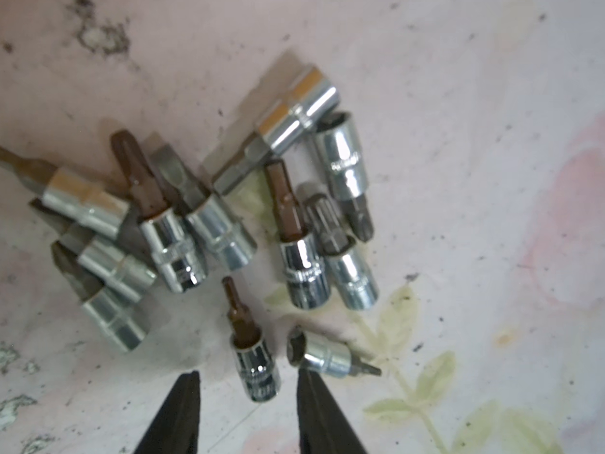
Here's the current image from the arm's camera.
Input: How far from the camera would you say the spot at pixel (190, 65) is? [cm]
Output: 6.8 cm
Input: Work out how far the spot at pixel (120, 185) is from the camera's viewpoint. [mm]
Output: 72 mm
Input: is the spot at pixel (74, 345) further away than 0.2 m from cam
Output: No
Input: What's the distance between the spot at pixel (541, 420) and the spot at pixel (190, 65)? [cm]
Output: 18.9 cm
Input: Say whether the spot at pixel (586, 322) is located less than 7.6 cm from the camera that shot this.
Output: No
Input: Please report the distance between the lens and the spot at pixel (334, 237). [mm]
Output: 87 mm
